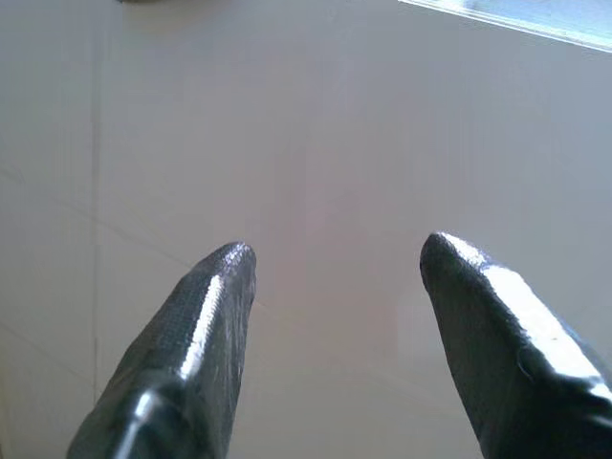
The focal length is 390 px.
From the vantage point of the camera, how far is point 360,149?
0.778 feet

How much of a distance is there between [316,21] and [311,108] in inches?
1.91

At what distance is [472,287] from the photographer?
73 mm

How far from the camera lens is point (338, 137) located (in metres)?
0.239

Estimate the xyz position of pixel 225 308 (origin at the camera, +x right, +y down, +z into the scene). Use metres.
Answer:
(-0.015, 0.016, 0.072)

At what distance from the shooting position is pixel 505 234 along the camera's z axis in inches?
8.92

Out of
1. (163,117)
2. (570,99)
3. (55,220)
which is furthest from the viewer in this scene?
(55,220)

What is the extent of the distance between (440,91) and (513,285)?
17.1cm

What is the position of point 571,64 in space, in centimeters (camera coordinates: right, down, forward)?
(13.4, -8.0, 19.3)

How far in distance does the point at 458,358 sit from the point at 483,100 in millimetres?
173

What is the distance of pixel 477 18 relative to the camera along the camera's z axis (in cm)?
19.9

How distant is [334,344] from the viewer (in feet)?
0.930

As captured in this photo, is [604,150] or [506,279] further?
[604,150]

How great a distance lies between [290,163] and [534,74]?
0.145 metres

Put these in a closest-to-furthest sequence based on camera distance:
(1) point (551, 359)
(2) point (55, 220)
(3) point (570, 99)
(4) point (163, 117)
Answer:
(1) point (551, 359) → (3) point (570, 99) → (4) point (163, 117) → (2) point (55, 220)

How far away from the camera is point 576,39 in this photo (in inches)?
7.49

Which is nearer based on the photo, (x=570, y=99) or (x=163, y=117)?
(x=570, y=99)

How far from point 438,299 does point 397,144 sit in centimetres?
15.4

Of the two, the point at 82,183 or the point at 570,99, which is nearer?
the point at 570,99

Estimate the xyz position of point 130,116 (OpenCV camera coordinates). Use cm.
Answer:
(-13.0, -8.0, 28.6)

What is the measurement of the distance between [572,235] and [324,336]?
0.171m

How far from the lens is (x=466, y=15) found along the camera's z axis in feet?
0.655

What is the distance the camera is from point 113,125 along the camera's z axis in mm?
294
